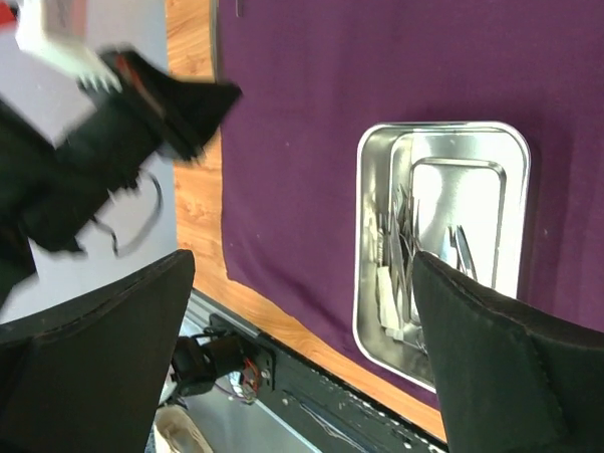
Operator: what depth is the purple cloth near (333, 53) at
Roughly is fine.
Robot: Roughly 448 millimetres.
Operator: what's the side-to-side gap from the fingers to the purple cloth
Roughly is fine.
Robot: Roughly 24 millimetres to the right.
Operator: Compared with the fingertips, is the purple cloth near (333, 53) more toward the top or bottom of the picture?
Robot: The purple cloth near (333, 53) is nearer the top of the picture than the fingertips.
